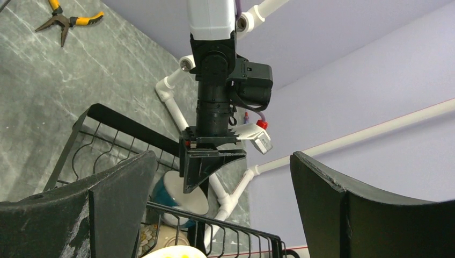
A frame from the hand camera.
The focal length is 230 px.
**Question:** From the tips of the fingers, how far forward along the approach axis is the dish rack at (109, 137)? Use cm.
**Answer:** approx. 20.2 centimetres

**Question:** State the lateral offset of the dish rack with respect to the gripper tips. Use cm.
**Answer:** left by 23.9 centimetres

